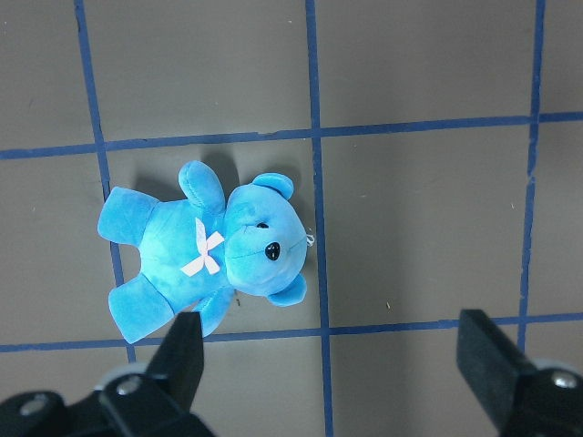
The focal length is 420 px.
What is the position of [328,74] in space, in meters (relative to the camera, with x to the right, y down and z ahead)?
(0.036, -0.156, 0.456)

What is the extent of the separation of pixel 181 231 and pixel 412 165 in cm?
26.0

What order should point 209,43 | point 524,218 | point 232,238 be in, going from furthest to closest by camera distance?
1. point 524,218
2. point 209,43
3. point 232,238

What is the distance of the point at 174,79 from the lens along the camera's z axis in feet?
1.499

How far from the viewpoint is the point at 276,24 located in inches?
17.67

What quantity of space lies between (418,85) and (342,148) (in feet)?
0.353

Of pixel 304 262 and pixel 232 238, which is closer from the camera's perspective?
pixel 232 238

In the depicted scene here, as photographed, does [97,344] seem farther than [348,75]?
Yes

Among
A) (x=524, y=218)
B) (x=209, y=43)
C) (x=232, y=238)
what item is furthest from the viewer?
(x=524, y=218)

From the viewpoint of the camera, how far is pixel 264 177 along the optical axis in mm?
444

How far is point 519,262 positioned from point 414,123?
0.204m

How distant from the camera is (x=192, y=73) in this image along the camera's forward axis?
0.456m

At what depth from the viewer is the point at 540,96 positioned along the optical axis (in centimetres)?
46.4

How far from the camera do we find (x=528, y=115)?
465 millimetres

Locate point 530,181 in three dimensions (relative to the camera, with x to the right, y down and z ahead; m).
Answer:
(0.266, -0.041, 0.476)

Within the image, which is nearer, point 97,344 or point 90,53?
point 90,53

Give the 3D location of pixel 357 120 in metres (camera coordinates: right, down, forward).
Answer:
(0.068, -0.107, 0.464)

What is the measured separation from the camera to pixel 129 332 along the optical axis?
1.367 ft

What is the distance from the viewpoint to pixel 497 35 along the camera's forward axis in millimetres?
454

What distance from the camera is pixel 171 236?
42.5 centimetres

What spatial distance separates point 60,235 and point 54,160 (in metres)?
0.085

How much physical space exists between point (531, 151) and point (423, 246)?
0.159 metres

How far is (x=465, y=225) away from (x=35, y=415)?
0.465m
